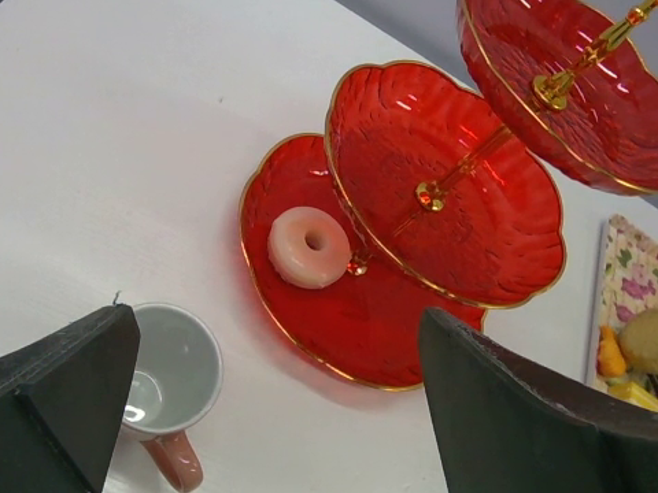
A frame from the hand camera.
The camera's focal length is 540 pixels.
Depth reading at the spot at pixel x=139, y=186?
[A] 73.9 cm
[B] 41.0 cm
B
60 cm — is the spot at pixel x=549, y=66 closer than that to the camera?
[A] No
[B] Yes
B
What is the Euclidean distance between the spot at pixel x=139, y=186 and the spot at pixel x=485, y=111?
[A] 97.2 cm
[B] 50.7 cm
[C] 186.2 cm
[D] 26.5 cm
D
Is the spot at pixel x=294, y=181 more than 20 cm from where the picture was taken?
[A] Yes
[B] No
A
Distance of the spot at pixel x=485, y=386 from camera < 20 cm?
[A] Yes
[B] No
A
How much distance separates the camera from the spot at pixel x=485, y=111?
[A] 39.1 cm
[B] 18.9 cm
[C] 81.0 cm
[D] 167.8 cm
A
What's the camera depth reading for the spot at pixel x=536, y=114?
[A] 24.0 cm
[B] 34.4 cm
A
